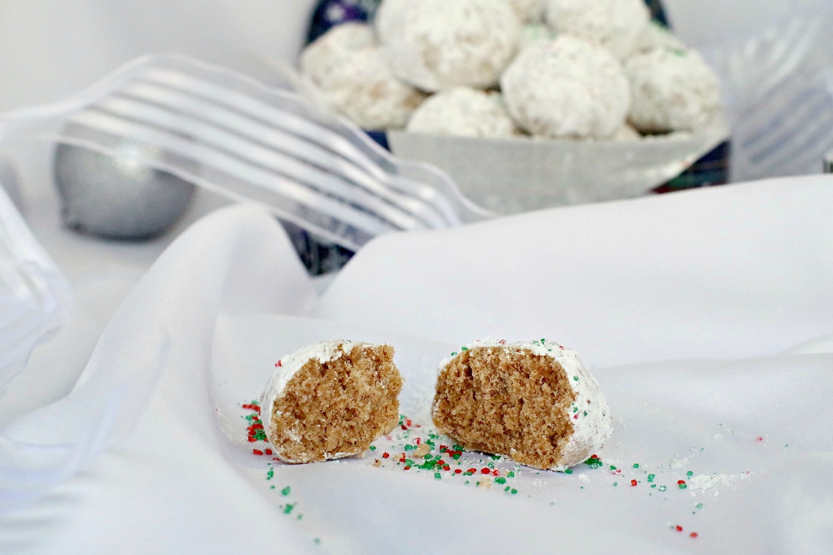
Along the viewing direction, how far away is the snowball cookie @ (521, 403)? about 22 centimeters
